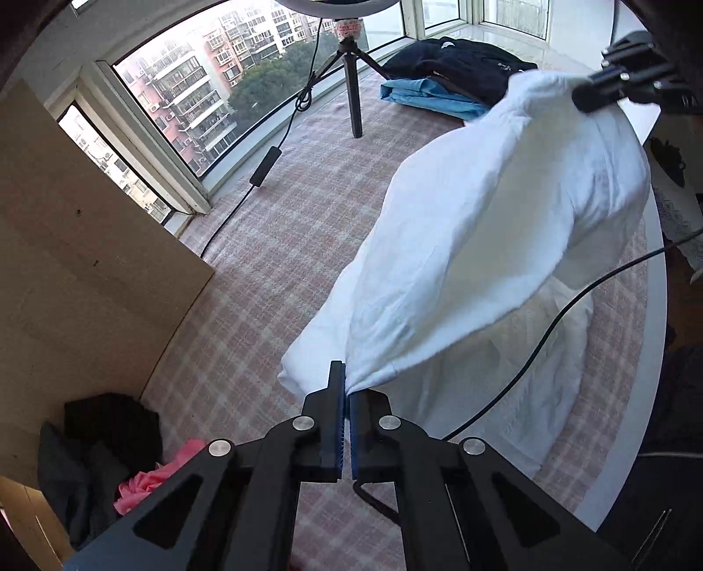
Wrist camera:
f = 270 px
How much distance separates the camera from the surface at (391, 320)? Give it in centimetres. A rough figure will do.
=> Looks like 9 centimetres.
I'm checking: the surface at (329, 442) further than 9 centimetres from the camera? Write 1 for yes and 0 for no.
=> 0
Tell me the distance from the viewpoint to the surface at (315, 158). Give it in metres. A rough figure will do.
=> Maybe 0.38 metres.
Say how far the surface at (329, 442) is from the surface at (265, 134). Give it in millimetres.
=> Roughly 518 millimetres in a straight line.
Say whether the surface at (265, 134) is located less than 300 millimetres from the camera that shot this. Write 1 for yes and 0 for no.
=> 0
